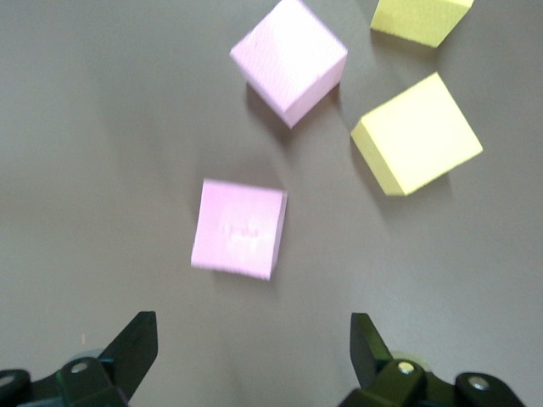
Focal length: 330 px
Question: What's the spacing between the jaw tips and the loose pink block at pixel [238, 230]?
Answer: about 9.0 cm

